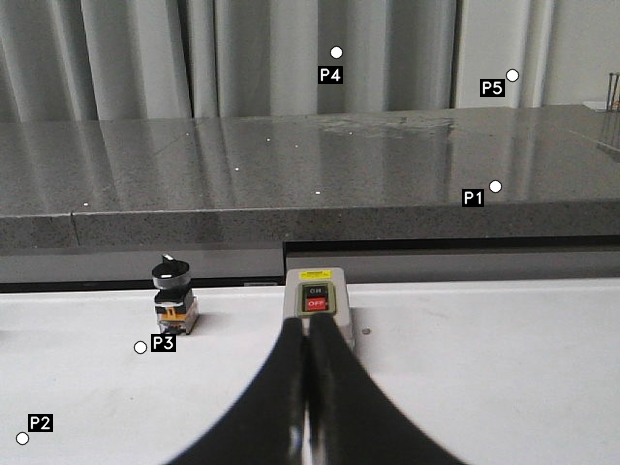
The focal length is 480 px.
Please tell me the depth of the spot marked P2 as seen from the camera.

Looks like 35.0 cm.

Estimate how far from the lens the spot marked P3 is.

The camera is 44.6 cm from the spot marked P3.

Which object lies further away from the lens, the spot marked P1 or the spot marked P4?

The spot marked P4 sits farther back.

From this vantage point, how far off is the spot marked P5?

It's about 105.4 cm away.

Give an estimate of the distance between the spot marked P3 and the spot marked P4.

roughly 84.5 cm

